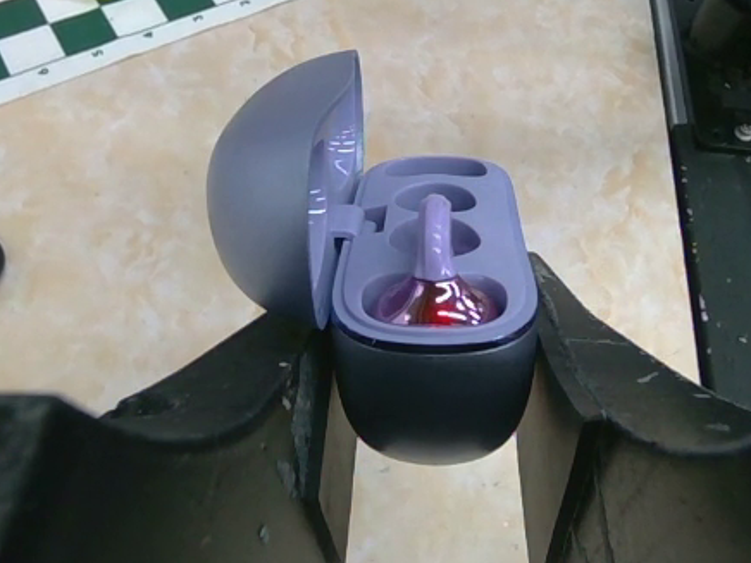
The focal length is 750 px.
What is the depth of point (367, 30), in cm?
56.1
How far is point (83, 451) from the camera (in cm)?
4.1
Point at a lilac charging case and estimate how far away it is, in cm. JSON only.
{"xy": [312, 217], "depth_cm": 9.6}
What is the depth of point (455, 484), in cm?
38.5
